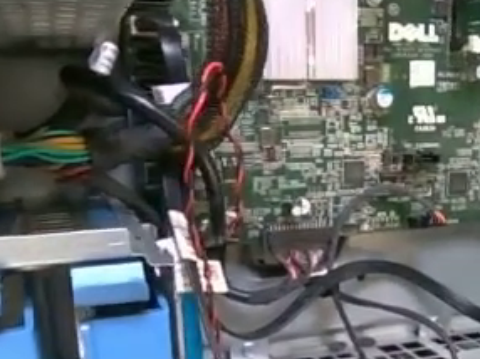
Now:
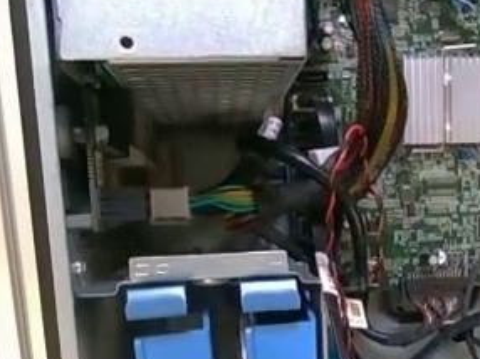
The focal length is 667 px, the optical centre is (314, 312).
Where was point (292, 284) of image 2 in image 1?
[138, 268]
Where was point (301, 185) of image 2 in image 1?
[144, 130]
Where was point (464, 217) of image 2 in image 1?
[328, 162]
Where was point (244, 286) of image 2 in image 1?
[75, 272]
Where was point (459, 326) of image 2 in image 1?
[325, 282]
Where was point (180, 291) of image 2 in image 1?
out of view
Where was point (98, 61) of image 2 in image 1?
out of view
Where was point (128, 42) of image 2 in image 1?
out of view
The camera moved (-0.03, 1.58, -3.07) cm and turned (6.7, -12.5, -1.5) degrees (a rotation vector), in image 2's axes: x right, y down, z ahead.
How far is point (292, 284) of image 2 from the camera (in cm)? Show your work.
Match in image 1: (138, 268)
Lens distortion: small
With the camera's turn undone = (138, 268) rotated by (-6.7, 12.5, 1.5) degrees = (288, 344)
Shift in y = 344 - 284 = 60 px
Pixels from centre = 344 - 312 = 32 px
Depth = (focal length * move down - pixels from centre * move ahead) / shift = (667 * 1.58 - 32 * (-3.07)) / 60 = (1053.86 - (-98.24)) / 60 = 1152.1 / 60 = 19.2 cm
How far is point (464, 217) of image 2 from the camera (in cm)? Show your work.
Match in image 1: (328, 162)
Lens distortion: small
With the camera's turn undone = (328, 162) rotated by (-6.7, 12.5, 1.5) degrees = (478, 242)
Shift in y = 242 - 217 = 25 px
Pixels from centre = 242 - 312 = -70 px
Depth = (focal length * move down - pixels from centre * move ahead) / shift = (667 * 1.58 - (-70) * (-3.07)) / 25 = (1053.86 - 214.9) / 25 = 838.96 / 25 = 33.6 cm
